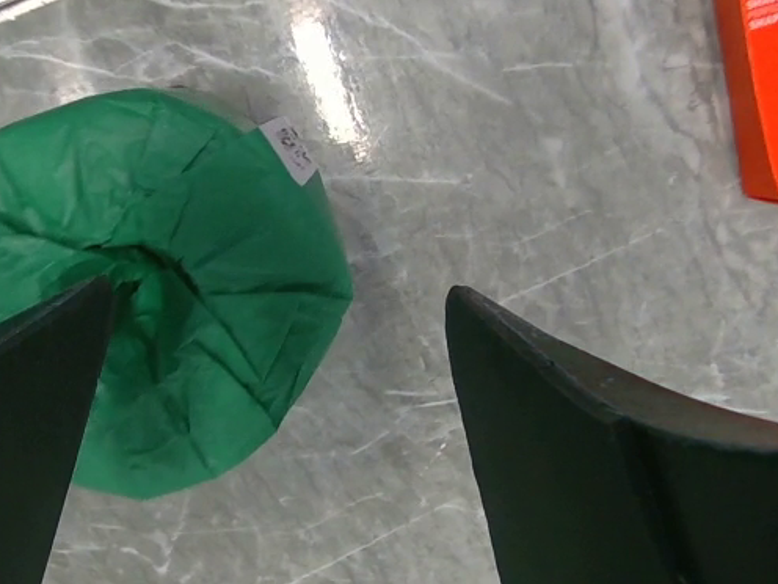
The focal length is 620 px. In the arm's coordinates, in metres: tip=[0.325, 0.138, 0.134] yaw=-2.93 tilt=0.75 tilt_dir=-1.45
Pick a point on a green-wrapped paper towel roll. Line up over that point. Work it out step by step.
Green-wrapped paper towel roll: at (134, 187)
Spot straight below the gripper: (274, 284)
Offset right in the image ≈ -0.035 m
Offset up in the image ≈ 0.026 m
Image right, in the arm's axes = (cos(yaw), sin(yaw)) = (cos(-2.93), sin(-2.93)) = (-0.978, -0.210)
Image up, in the arm's axes = (-sin(yaw), cos(yaw)) = (0.210, -0.978)
Move = offset right * image right + offset up * image up = -0.035 * (-0.978, -0.210) + 0.026 * (0.210, -0.978) = (0.040, -0.018) m
New position = tip + move = (0.325, 0.138) + (0.040, -0.018) = (0.365, 0.120) m
Length of the move = sqrt(0.040^2 + (-0.018)^2) = 0.044 m
Lined up to begin with (within 0.02 m)? 0.044 >= 0.02, so no
